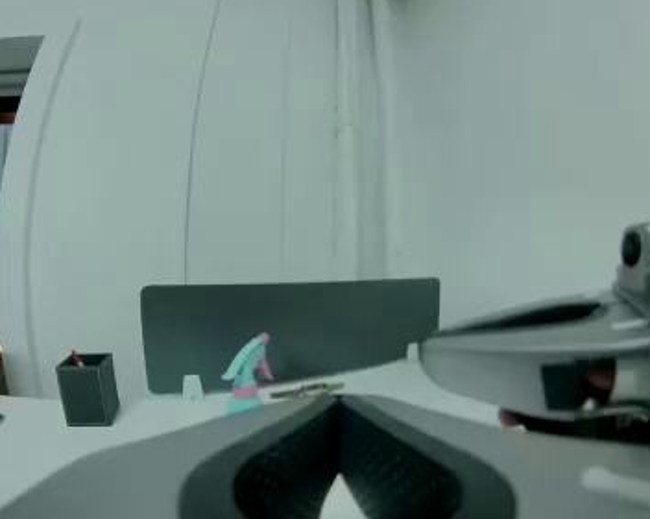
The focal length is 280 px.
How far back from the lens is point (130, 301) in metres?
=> 0.661
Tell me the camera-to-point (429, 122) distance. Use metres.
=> 0.974
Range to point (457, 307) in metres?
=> 0.882
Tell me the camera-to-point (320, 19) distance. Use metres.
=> 0.930
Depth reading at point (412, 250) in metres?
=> 0.993
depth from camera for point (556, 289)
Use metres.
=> 0.645
